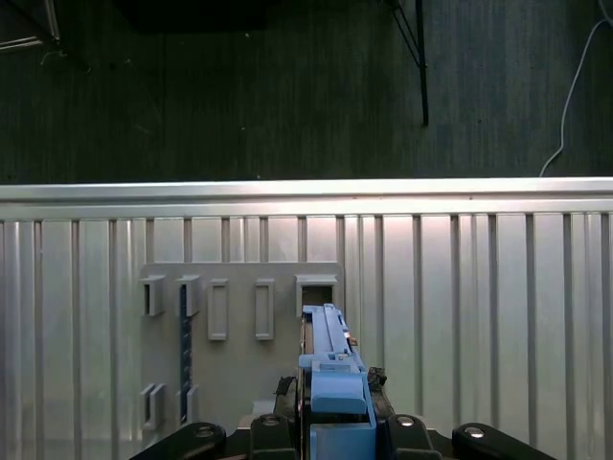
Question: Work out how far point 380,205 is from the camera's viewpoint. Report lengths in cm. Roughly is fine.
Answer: 40

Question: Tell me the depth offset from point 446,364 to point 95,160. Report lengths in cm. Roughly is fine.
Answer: 82

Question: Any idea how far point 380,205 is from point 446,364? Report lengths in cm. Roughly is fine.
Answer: 18

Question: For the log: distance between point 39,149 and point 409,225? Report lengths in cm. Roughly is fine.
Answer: 129

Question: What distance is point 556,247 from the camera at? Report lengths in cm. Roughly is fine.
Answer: 40

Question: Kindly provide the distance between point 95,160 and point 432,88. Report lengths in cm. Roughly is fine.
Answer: 111

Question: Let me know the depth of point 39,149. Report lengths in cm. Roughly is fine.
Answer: 121

